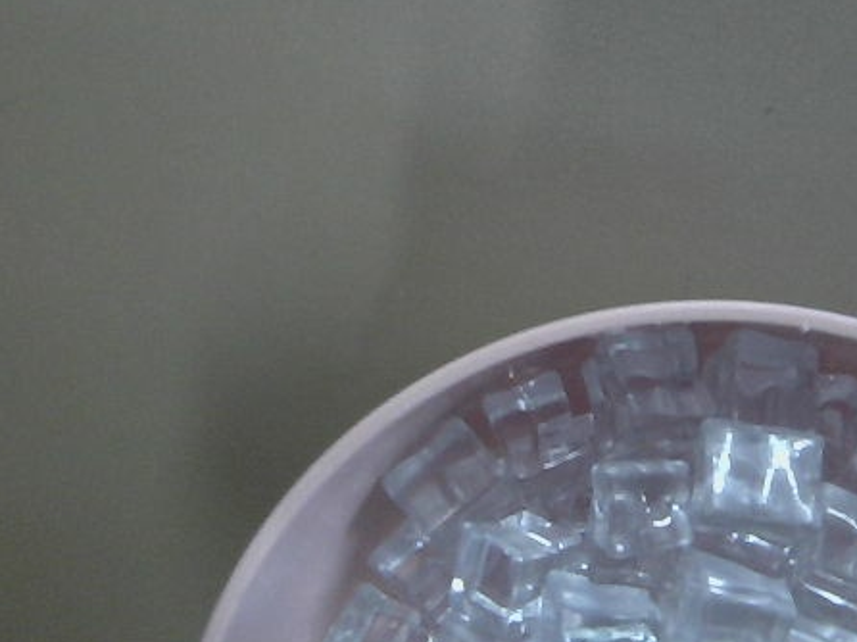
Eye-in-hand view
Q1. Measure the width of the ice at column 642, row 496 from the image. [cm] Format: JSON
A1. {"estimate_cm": 2.1}

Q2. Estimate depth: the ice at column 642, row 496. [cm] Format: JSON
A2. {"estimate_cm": 19.1}

